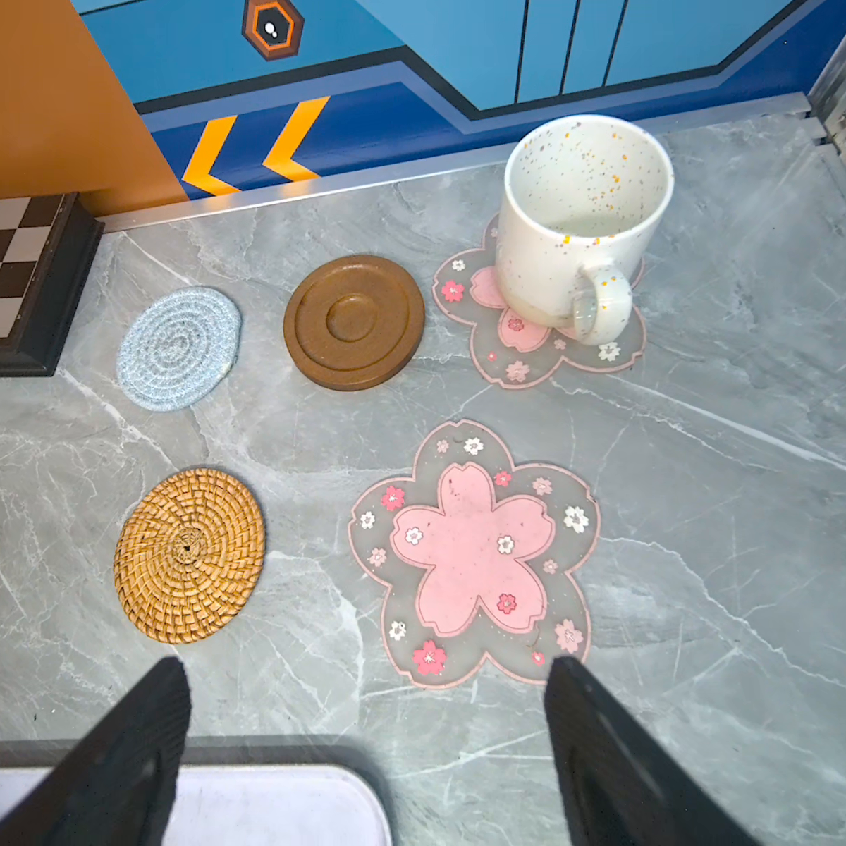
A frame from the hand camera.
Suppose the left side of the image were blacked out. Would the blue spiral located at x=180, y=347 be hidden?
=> yes
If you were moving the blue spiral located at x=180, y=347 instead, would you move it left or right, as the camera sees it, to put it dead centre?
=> right
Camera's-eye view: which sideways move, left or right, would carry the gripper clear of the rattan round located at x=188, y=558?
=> right
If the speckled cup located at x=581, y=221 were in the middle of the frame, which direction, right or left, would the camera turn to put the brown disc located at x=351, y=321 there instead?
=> left
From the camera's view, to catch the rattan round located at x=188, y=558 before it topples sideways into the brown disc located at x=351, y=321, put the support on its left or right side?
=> right
